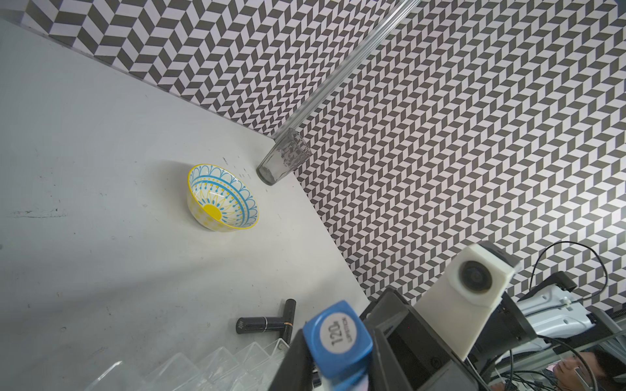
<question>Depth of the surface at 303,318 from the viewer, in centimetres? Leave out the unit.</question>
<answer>43</answer>
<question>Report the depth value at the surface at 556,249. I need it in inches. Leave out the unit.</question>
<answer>23</answer>
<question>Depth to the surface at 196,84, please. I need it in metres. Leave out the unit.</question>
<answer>0.50</answer>
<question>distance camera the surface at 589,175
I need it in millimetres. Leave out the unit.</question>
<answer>548</answer>
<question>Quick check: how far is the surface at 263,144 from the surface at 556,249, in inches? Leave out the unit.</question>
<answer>36</answer>
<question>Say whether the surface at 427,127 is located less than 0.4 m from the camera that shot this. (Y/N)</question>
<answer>N</answer>
